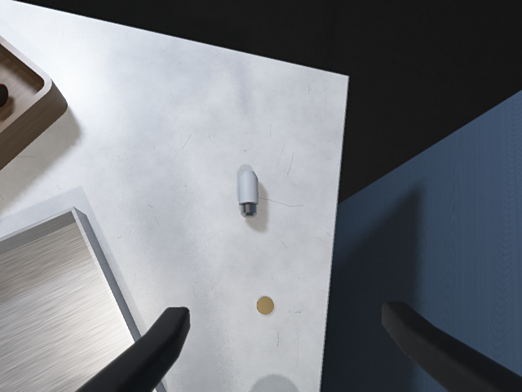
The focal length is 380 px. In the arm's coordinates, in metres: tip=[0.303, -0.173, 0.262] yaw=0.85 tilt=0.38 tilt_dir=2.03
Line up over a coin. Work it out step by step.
Coin: pixel (265, 305)
Spot straight below the gripper: (231, 300)
Gap right in the picture ~ 0.036 m
Gap up in the picture ~ -0.007 m
Picture right, in the arm's axes = (cos(yaw), sin(yaw)) = (cos(0.85), sin(0.85)) = (0.660, 0.751)
Picture up, in the arm's axes = (-sin(yaw), cos(yaw)) = (-0.751, 0.660)
Move = gap right * picture right + gap up * picture up = 0.036 * (0.660, 0.751) + (-0.007) * (-0.751, 0.660) = (0.029, 0.022) m
Target = tip + move = (0.303, -0.173) + (0.029, 0.022) = (0.332, -0.151) m
Length of the move = sqrt(0.029**2 + 0.022**2) = 0.036 m
Lined up to begin with (within 0.02 m)? 0.036 >= 0.02, so no
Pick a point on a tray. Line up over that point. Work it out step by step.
Tray: pixel (59, 307)
Spot straight below the gripper: (231, 300)
Gap right in the picture ~ -0.167 m
Gap up in the picture ~ -0.003 m
Picture right, in the arm's axes = (cos(yaw), sin(yaw)) = (cos(0.85), sin(0.85)) = (0.660, 0.751)
Picture up, in the arm's axes = (-sin(yaw), cos(yaw)) = (-0.751, 0.660)
Move = gap right * picture right + gap up * picture up = -0.167 * (0.660, 0.751) + (-0.003) * (-0.751, 0.660) = (-0.108, -0.127) m
Target = tip + move = (0.303, -0.173) + (-0.108, -0.127) = (0.195, -0.300) m
Length of the move = sqrt((-0.108)**2 + (-0.127)**2) = 0.167 m
Lined up to begin with (within 0.02 m)? 0.167 >= 0.02, so no
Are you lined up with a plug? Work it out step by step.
Plug: pixel (248, 193)
Spot straight below the gripper: (231, 300)
Gap right in the picture ~ 0.017 m
Gap up in the picture ~ 0.109 m
Picture right, in the arm's axes = (cos(yaw), sin(yaw)) = (cos(0.85), sin(0.85)) = (0.660, 0.751)
Picture up, in the arm's axes = (-sin(yaw), cos(yaw)) = (-0.751, 0.660)
Move = gap right * picture right + gap up * picture up = 0.017 * (0.660, 0.751) + 0.109 * (-0.751, 0.660) = (-0.071, 0.085) m
Target = tip + move = (0.303, -0.173) + (-0.071, 0.085) = (0.232, -0.088) m
Length of the move = sqrt((-0.071)**2 + 0.085**2) = 0.111 m
Lined up (within 0.02 m)? 0.111 >= 0.02, so no
